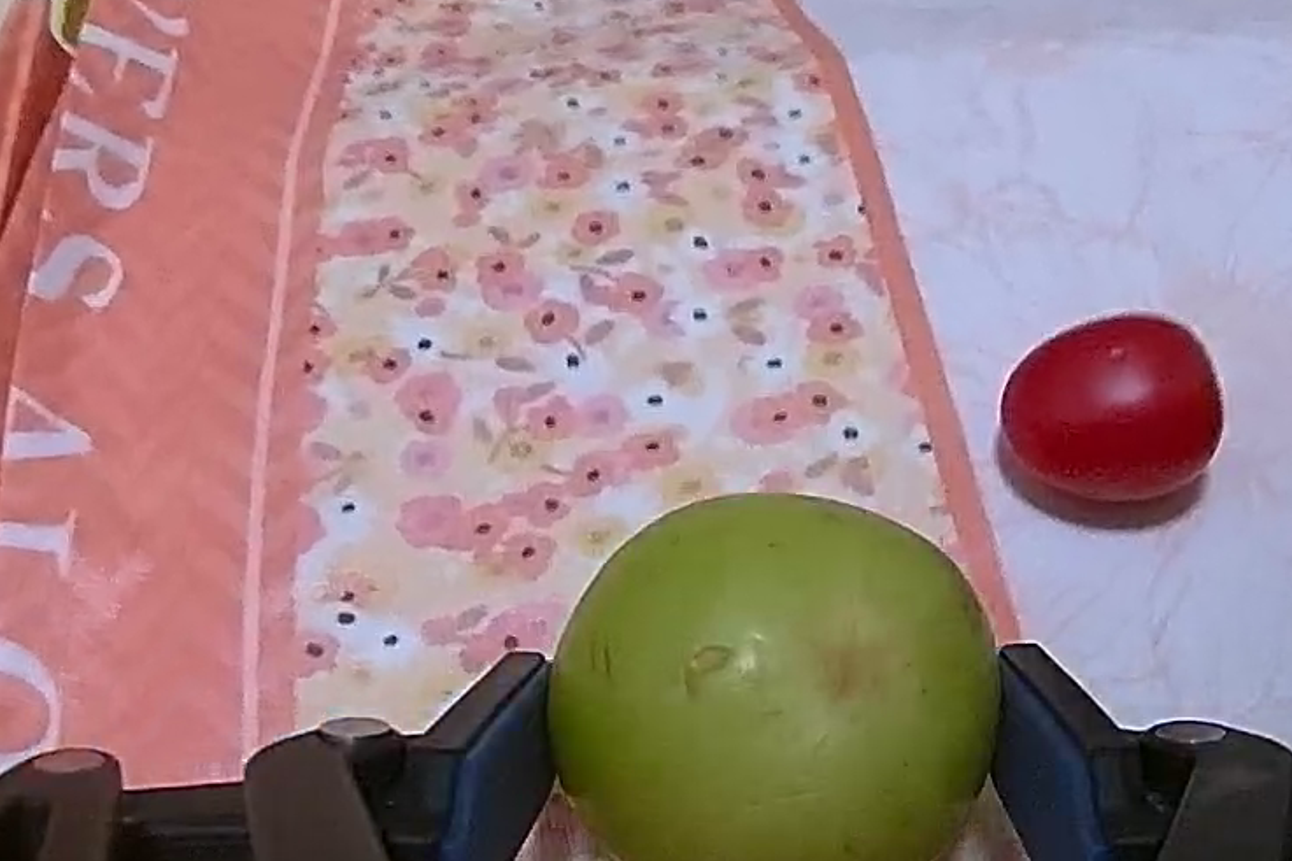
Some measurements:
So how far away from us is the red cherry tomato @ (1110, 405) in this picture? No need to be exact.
I'd say 20 centimeters.
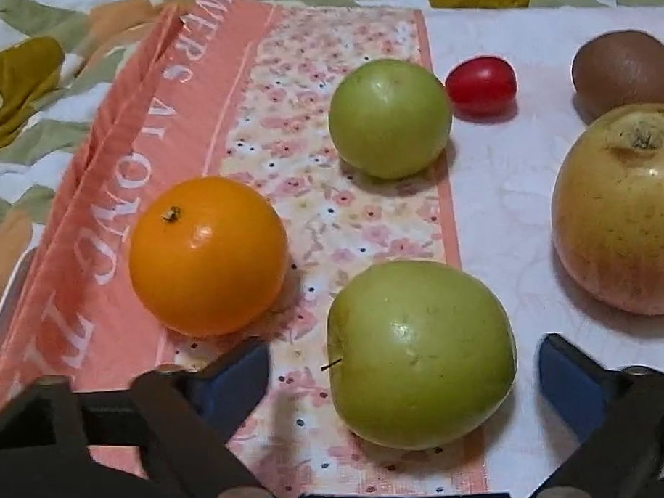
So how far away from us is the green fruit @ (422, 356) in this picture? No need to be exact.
I'd say 13 centimeters.
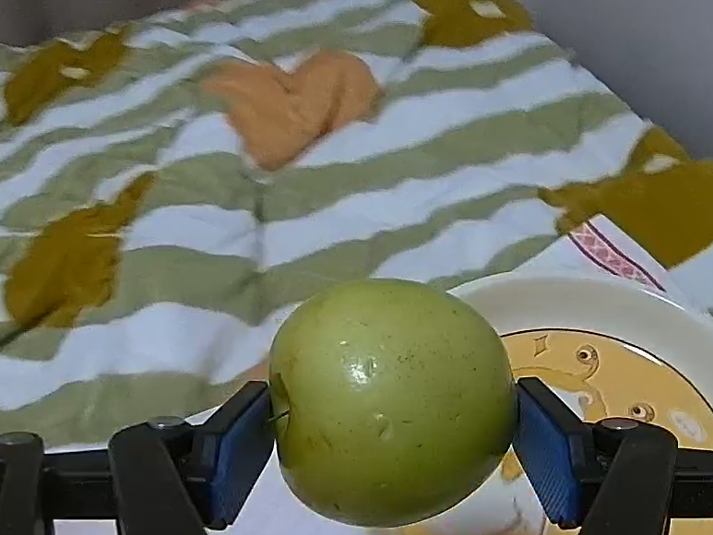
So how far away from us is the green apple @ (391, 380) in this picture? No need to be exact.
I'd say 12 centimeters.
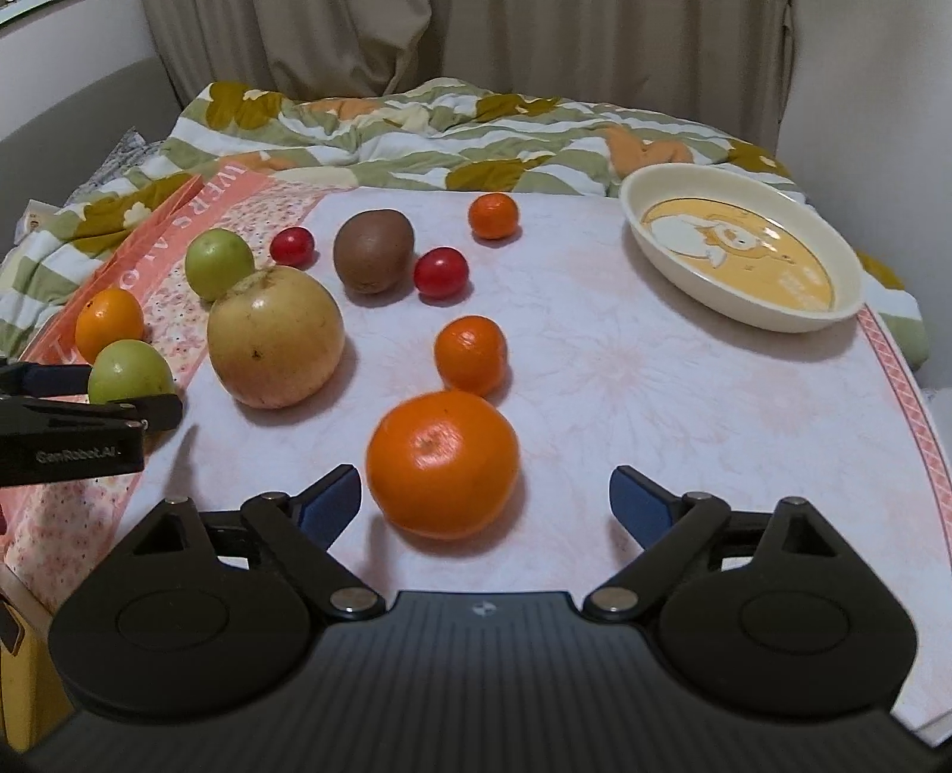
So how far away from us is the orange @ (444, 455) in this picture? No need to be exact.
I'd say 15 centimeters.
